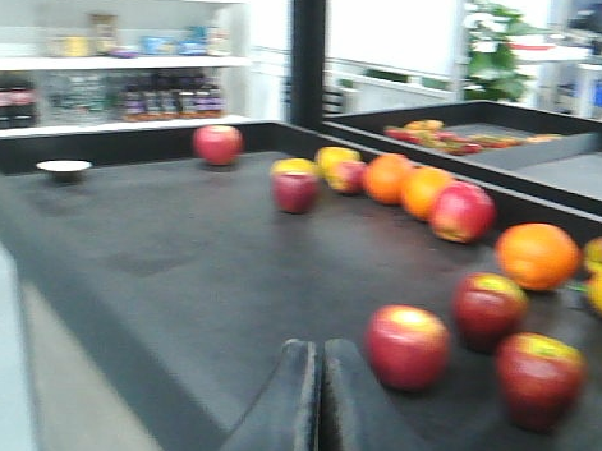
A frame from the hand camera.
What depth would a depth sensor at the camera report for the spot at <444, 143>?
approx. 1.671m
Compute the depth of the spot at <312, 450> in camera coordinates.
approx. 0.091m
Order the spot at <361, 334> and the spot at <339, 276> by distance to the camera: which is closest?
the spot at <361, 334>
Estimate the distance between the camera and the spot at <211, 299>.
approx. 0.780m
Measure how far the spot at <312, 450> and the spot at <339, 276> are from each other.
approx. 0.776m
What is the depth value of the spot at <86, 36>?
approx. 3.098m
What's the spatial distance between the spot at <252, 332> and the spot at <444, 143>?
approx. 1.111m
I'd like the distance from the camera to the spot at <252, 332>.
approx. 0.706m
